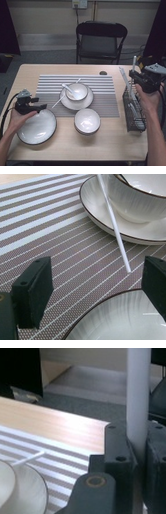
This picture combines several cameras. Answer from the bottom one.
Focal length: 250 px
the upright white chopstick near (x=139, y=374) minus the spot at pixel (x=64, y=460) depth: -0.386 m.
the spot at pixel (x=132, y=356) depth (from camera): 0.077 m.
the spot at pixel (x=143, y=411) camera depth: 0.085 m.
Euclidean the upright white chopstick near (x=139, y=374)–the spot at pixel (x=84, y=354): 1.745 m.
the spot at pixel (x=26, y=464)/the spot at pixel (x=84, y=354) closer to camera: The spot at pixel (x=26, y=464).
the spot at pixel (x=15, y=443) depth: 0.516 m.
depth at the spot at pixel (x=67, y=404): 1.879 m.
